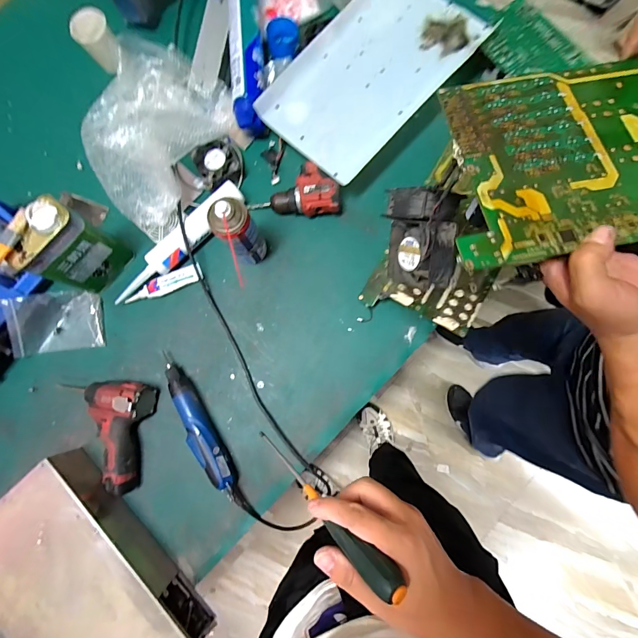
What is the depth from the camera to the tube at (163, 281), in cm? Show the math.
Edges: (123, 302), (202, 272)
True span parallel to the image plane ≈ 16.4 cm
Span in pixels = √((202 − 123)² + (302 − 272)²) = 85 px
Focal length ≈ 350 px
Depth = focal length × true span / span in pixels = 350 × 16.4 / 85 = 67.5 cm
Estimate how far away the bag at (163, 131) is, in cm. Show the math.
Edges: (188, 59), (107, 196)
True span parallel to the image plane ≈ 30.8 cm
Span in pixels = √((188 − 107)² + (196 − 59)²) = 159 px
Depth = focal length × true span / span in pixels = 350 × 30.8 / 159 = 67.8 cm
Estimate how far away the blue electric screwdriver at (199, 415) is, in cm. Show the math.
Edges: (165, 354), (232, 489)
True span parallel to the image plane ≈ 27.3 cm
Span in pixels = √((232 − 165)² + (489 − 354)²) = 151 px
Depth = focal length × true span / span in pixels = 350 × 27.3 / 151 = 63.3 cm
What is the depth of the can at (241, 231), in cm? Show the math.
Edges: (218, 199), (256, 264)
True span parallel to the image plane ≈ 12.9 cm
Span in pixels = √((256 − 218)² + (264 − 199)²) = 75 px
Depth = focal length × true span / span in pixels = 350 × 12.9 / 75 = 60.2 cm
